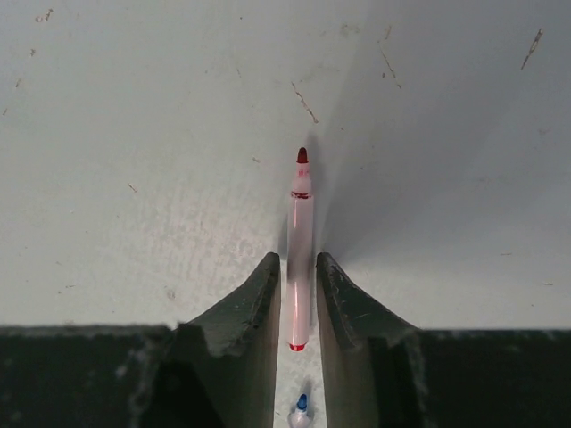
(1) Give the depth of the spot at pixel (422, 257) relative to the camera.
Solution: 5.5 in
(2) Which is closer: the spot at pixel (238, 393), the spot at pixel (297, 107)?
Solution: the spot at pixel (238, 393)
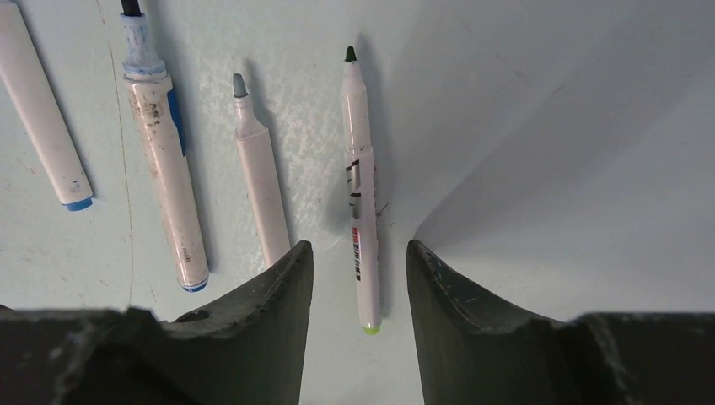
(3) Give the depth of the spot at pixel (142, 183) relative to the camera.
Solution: 6.6 in
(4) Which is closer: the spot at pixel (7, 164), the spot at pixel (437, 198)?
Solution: the spot at pixel (437, 198)
